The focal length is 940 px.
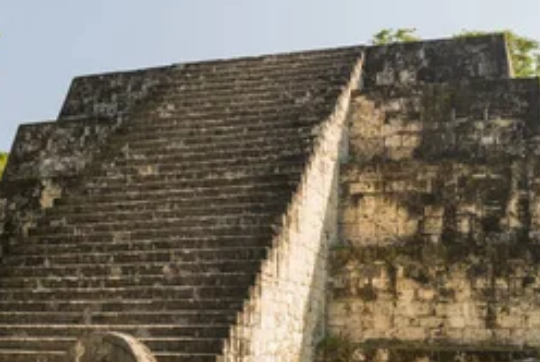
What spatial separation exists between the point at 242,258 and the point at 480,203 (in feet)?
13.6

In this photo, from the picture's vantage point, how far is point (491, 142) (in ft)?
48.3

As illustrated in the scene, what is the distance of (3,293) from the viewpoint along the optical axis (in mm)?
11955

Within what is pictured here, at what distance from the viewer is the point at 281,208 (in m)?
12.3

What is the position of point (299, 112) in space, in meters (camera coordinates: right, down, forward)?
(0.45, -1.06, 14.88)

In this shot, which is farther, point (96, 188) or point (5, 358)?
point (96, 188)

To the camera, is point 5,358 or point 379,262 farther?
point 379,262

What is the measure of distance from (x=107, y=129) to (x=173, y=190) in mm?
2910

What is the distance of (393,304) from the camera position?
524 inches

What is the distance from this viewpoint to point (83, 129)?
15967mm

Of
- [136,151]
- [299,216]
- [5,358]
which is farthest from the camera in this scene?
[136,151]

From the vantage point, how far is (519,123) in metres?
14.8

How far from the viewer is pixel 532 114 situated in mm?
14732

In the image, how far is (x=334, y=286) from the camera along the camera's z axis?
44.6ft

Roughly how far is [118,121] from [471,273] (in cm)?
644

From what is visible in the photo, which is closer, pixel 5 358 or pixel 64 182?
pixel 5 358

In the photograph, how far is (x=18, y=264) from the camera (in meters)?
12.5

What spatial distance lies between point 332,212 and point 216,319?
3.89 meters

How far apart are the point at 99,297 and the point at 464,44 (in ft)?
27.7

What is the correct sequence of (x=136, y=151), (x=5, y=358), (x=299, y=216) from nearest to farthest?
(x=5, y=358)
(x=299, y=216)
(x=136, y=151)

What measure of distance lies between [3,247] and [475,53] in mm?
8566

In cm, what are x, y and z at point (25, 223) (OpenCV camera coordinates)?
(-368, 64, 1388)

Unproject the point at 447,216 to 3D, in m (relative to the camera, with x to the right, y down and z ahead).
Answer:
(2.58, 0.54, 13.81)
